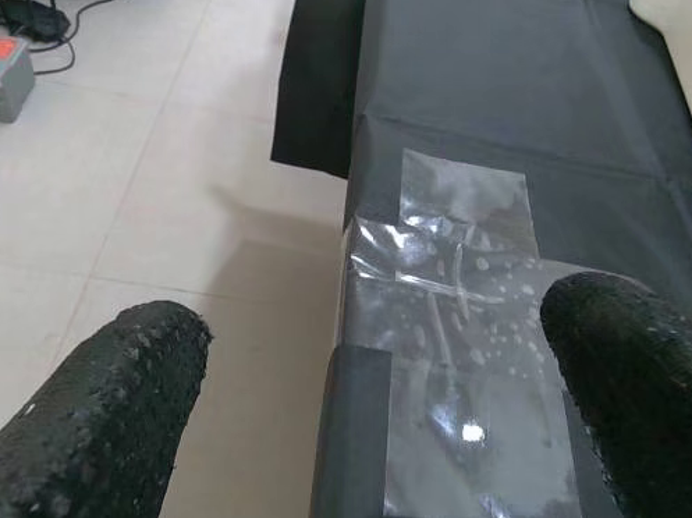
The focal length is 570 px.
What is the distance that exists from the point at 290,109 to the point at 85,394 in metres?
0.99

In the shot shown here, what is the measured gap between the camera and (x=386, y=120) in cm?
31.1

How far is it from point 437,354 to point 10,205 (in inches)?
42.02

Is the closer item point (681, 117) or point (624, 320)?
point (624, 320)

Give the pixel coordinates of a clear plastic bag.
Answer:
[467, 354]

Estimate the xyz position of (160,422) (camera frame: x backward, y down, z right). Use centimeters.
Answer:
(-7.9, 2.3, -2.6)

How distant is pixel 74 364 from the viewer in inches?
2.93

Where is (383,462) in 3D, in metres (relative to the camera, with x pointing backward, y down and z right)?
(-0.199, 0.072, 0.013)

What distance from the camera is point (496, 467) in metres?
0.21

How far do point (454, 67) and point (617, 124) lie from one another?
0.346 ft

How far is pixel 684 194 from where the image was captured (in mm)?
328

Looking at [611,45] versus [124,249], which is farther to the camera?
[124,249]

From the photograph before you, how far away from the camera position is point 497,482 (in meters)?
0.20

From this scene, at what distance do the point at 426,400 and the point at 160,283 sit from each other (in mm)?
883

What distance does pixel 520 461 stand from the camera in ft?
0.69

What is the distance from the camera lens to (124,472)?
2.66 inches

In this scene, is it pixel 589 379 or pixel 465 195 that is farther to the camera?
pixel 465 195

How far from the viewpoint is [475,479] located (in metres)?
0.20
